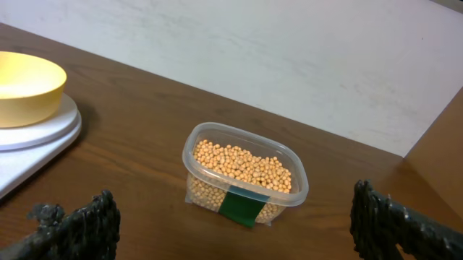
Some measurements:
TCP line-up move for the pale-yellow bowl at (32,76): Left 266 mm; up 5 mm
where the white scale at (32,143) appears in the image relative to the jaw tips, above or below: Above
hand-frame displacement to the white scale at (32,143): Left 222 mm; down 53 mm; forward 158 mm
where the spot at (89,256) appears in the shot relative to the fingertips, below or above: Below
